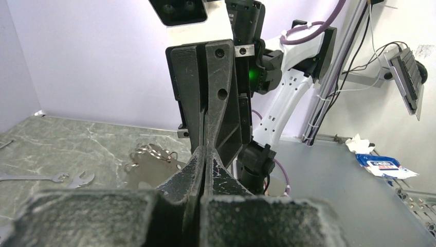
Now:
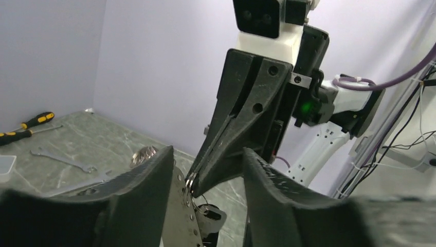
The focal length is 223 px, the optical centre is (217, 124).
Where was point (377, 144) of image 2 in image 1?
[337, 72]
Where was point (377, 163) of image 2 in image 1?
[339, 90]
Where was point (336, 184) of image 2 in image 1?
[307, 119]
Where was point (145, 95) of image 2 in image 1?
[95, 81]
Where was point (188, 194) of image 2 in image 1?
moved
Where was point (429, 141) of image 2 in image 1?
[381, 57]
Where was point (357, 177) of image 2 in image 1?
[324, 108]
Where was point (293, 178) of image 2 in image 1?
[265, 130]
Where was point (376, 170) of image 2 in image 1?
[340, 96]
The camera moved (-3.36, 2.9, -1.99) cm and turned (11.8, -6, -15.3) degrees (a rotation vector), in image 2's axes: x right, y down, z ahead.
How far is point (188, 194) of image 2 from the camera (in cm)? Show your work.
In image 1: it moved, so can't triangulate
Depth by eye ≈ 15.1 cm
